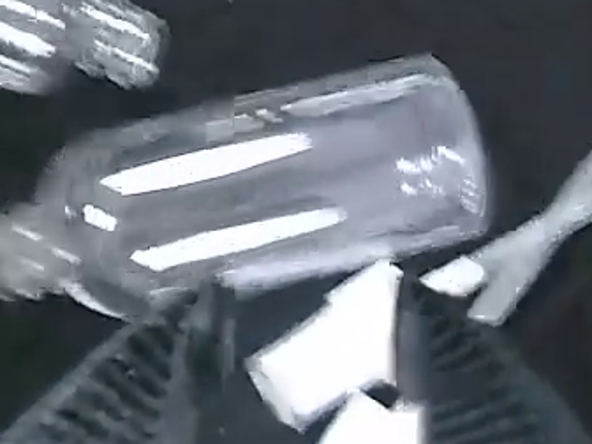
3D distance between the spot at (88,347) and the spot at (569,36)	14.7 cm
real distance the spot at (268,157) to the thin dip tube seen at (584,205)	8.4 cm
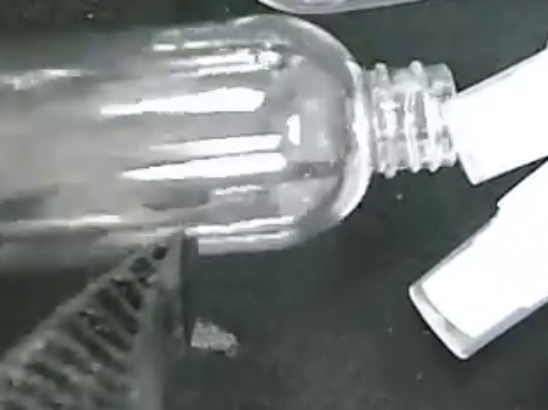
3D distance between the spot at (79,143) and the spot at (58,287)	4.5 cm
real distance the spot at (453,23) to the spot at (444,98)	2.2 cm
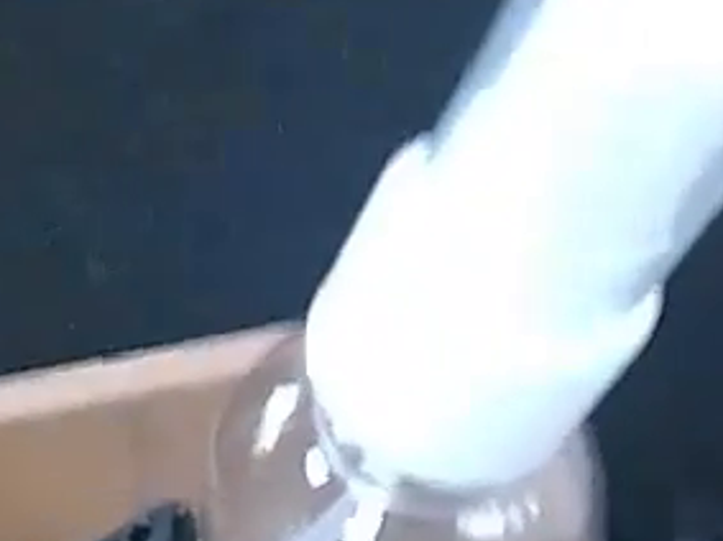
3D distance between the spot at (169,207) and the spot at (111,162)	1.8 cm
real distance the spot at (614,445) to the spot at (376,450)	12.6 cm
